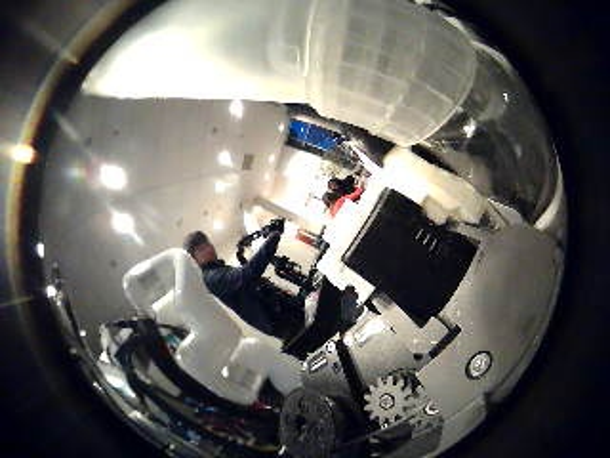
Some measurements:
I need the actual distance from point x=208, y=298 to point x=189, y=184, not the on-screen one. 405 centimeters
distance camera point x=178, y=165 249 centimeters
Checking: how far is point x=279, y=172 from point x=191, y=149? 450 centimeters
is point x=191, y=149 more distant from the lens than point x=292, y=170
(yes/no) no
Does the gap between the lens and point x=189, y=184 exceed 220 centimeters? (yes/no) yes
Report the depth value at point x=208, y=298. 24 centimeters
